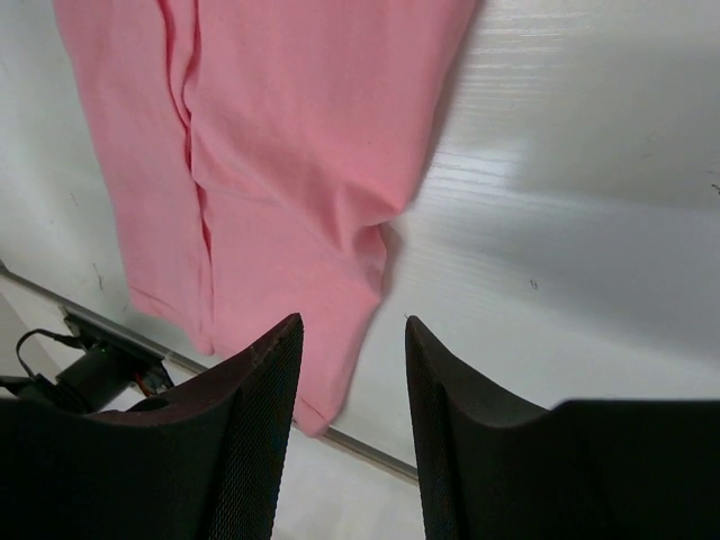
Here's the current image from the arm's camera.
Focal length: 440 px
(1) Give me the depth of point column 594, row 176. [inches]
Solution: Its depth is about 5.9 in.
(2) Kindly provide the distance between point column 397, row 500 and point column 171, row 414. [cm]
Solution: It comes to 33.7 cm.
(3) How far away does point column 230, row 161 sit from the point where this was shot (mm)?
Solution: Close to 233 mm.
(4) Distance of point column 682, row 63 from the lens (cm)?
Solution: Estimated at 12.1 cm.
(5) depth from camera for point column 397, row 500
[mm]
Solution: Its depth is about 357 mm.
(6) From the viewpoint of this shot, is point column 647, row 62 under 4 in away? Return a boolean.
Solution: false
